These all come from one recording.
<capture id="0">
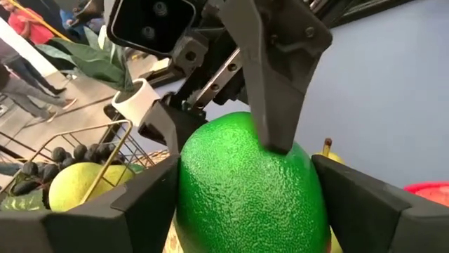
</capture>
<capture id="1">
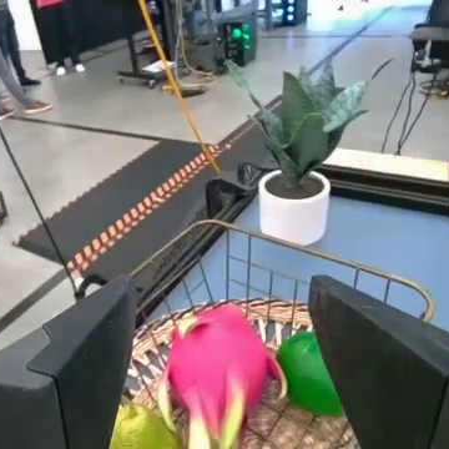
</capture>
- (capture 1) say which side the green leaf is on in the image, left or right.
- right
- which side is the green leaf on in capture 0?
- left
